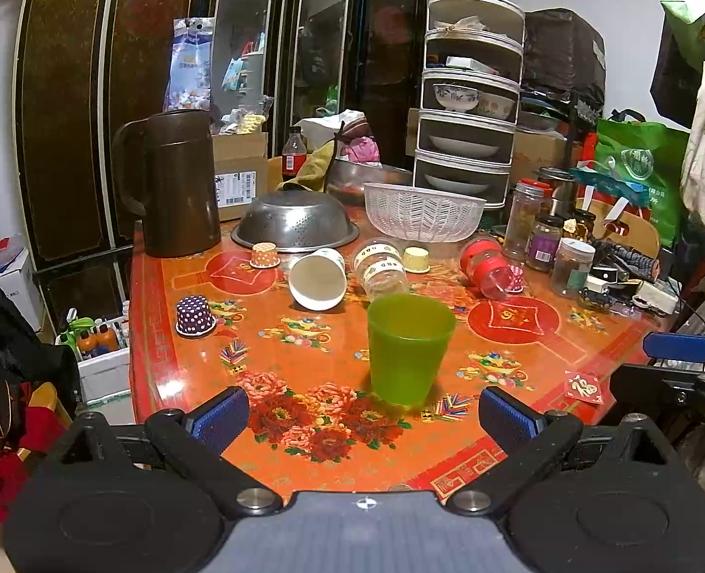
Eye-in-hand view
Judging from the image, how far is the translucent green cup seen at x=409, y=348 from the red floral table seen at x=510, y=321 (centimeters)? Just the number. 25.4
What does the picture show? A robot gripper faces a cluttered table with a floral-patterned covering, holding cups, jars, a basket and other household items.
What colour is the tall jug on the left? The tall jug is dark brown.
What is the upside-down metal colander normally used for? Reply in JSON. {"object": "colander", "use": "draining or rinsing food"}
